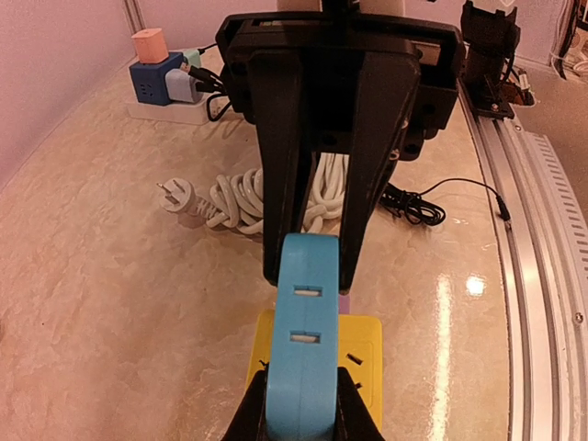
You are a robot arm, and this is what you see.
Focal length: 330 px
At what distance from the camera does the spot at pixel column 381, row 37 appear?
The camera is 0.098 m from the spot at pixel column 381, row 37.

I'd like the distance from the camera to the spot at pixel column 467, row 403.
Estimated at 0.182 m.

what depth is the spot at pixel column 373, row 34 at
The depth is 0.101 m.

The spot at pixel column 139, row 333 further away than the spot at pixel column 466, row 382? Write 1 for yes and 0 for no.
1

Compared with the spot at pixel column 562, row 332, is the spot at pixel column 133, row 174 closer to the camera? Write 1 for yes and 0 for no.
0

